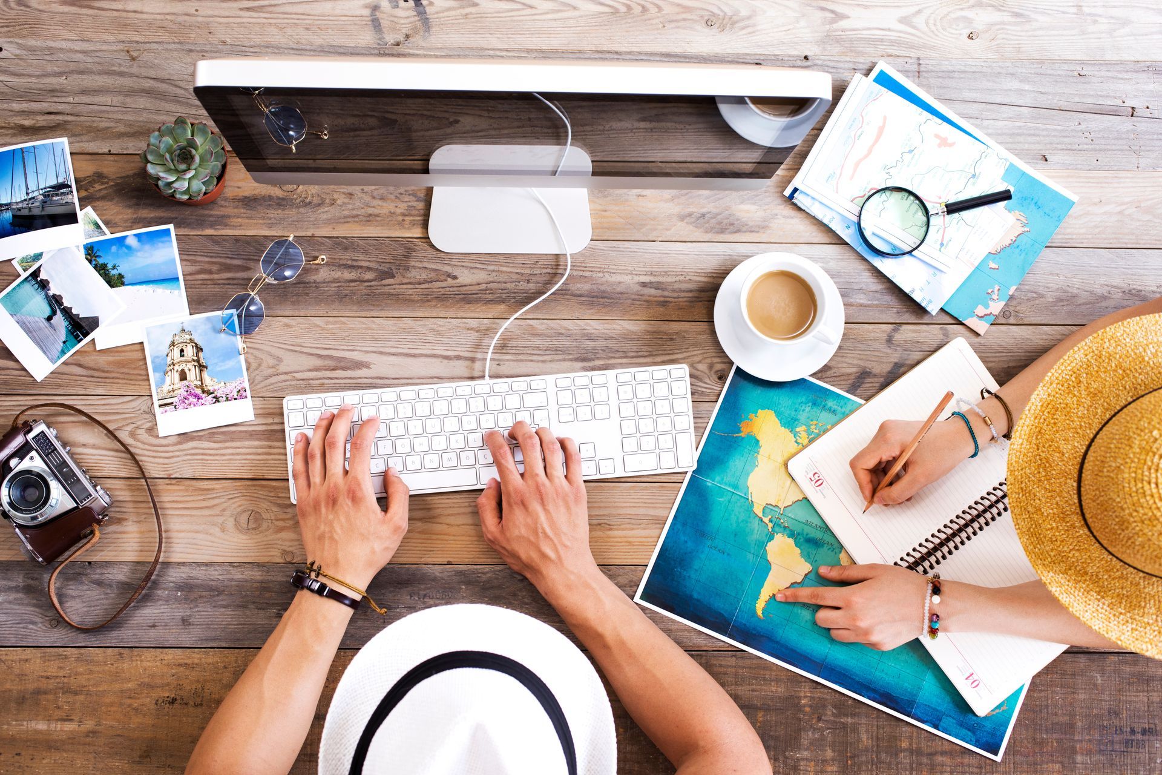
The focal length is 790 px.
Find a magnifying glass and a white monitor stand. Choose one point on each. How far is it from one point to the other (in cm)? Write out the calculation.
Magnifying glass: at (908, 217), depth ≈ 86.4 cm
White monitor stand: at (508, 203), depth ≈ 83.5 cm
Difference across the image ≈ 43.6 cm
Depth difference = 86.4 - 83.5 = 2.9 cm
Distance = √(difference across the image² + depth difference²) = √(43.6² + 2.9²) = 43.7 cm
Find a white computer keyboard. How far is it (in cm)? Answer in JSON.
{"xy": [554, 402], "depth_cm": 82.7}
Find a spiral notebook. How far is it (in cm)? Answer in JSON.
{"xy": [933, 523], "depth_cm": 84.2}
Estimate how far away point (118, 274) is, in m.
0.843
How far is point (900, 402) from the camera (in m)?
0.857
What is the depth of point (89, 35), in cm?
86.1
